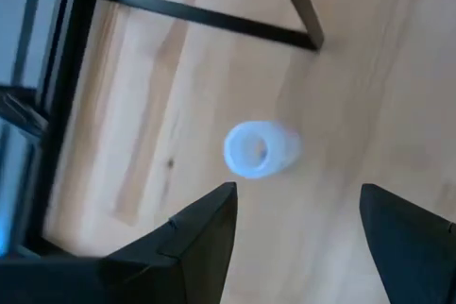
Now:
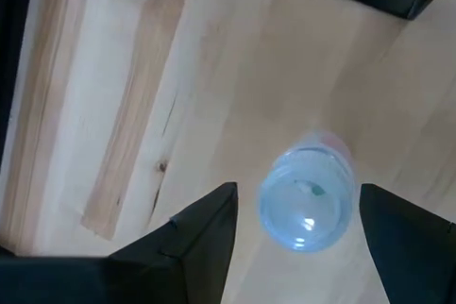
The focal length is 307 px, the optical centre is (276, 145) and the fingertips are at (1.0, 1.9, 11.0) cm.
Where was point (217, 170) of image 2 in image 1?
[210, 162]
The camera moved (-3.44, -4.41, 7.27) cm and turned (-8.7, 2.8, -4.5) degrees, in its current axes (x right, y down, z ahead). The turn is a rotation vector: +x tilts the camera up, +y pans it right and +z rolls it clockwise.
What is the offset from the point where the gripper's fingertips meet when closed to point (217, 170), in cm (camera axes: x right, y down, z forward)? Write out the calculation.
In image 1: (210, 162)
Lens distortion: small
With the camera's turn undone = (210, 162) rotated by (8.7, -2.8, 4.5) degrees = (194, 109)
Shift in y = 109 - 170 = -61 px
Pixels from centre = 109 - 145 = -36 px
Depth = (focal length × move down - pixels from centre × move ahead) / shift = (307 × (-4.41) - (-36) × 7.27) / (-61) = (-1353.87 - (-261.72)) / (-61) = -1092.15 / (-61) = 17.9 cm
Right of the camera = (x - centre x) × depth / focal length = (217 - 276) × 17.9 / 307 = -3.4 cm
Down from the camera = (y - centre y) × depth / focal length = (170 - 145) × 17.9 / 307 = 1.5 cm
From the fingertips = (right, down, depth) - fingertips = (-3.4, 1.5, 17.9) - (1.0, 1.9, 11.0) = (-4.4, -0.4, 6.9) cm
Would closing now pinch that exact spot? no
